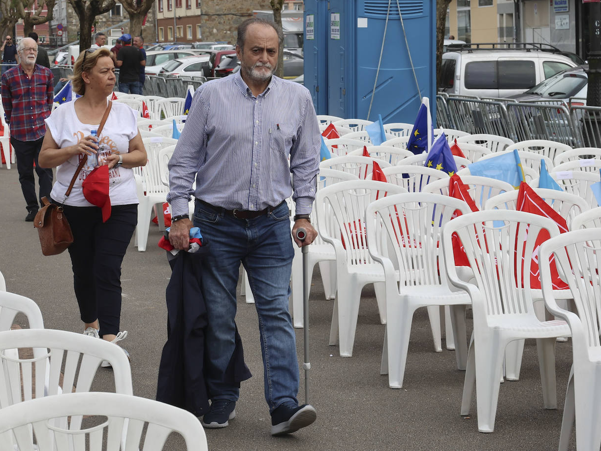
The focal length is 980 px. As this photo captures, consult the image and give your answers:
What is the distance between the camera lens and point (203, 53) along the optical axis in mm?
37861

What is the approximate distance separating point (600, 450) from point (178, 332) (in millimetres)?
1994

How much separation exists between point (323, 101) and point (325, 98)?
54 mm

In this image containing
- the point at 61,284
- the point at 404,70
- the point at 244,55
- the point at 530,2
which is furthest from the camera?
the point at 530,2

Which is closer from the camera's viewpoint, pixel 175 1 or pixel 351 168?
pixel 351 168

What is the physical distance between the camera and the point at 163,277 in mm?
8339

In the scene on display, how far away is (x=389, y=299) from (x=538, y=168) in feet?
10.8

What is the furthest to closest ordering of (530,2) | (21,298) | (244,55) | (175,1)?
(175,1)
(530,2)
(244,55)
(21,298)

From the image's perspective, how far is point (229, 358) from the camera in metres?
4.69

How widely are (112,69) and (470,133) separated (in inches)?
375

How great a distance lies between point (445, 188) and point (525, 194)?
1071 millimetres

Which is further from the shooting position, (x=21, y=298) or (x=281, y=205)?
(x=281, y=205)

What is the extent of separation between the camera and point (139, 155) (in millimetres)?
5594

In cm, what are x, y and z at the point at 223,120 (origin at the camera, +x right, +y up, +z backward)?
(-34, 47, -437)

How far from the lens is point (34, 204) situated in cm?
1093

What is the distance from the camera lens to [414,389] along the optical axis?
5.48 m

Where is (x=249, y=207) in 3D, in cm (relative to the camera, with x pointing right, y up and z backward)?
(-23, 8, -443)

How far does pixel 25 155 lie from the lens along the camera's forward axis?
1019 centimetres

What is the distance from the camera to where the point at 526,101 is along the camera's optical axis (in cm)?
1526

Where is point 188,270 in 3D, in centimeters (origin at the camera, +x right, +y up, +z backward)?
(-51, -21, -453)

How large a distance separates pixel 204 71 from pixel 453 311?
26958 mm

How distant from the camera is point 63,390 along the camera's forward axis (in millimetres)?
3230

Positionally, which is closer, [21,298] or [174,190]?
[21,298]
